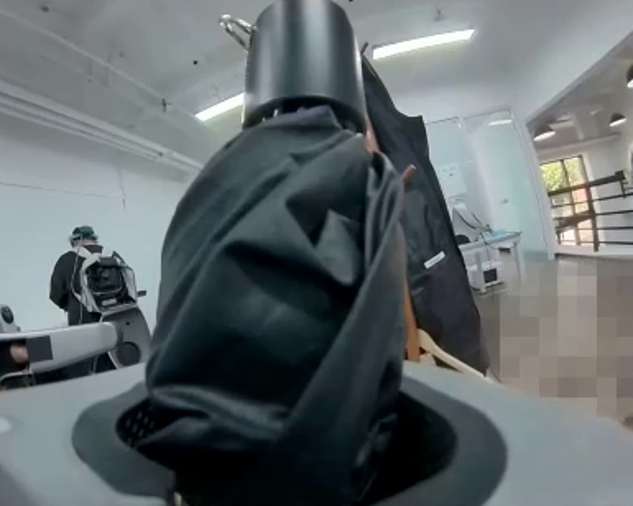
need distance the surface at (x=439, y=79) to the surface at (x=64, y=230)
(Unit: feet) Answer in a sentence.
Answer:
The segment joining the surface at (x=439, y=79) and the surface at (x=64, y=230) has a length of 17.7 ft.
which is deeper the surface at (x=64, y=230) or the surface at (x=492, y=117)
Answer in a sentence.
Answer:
Of the pair the surface at (x=64, y=230) and the surface at (x=492, y=117), the one farther out is the surface at (x=492, y=117).
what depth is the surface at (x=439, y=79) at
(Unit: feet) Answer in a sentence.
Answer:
The image puts the surface at (x=439, y=79) at a depth of 10.5 ft.
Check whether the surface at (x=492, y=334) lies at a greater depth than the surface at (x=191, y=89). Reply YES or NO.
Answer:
NO.
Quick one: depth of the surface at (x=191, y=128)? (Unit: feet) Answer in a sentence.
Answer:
The estimated depth of the surface at (x=191, y=128) from the camera is 11.1 ft.
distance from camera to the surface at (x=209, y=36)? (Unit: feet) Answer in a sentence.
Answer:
The distance between the lens and the surface at (x=209, y=36) is 7.3 ft.
